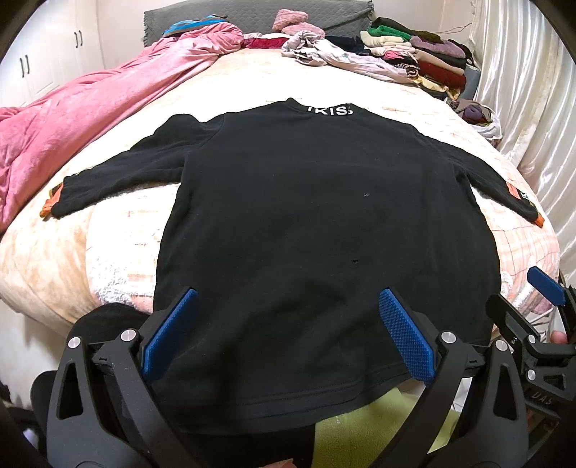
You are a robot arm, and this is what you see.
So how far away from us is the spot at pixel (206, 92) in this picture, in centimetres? Maybe 48.4 centimetres.
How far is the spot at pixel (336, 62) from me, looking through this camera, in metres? Somewhere near 0.774 metres.
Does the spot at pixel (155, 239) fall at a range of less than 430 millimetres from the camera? yes
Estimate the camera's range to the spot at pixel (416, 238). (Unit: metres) It's roughly 0.205 metres from the lens.
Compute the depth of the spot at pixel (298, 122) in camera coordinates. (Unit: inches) I'd estimate 12.9 inches.
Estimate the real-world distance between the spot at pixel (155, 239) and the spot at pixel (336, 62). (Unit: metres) Roughly 1.018 metres.
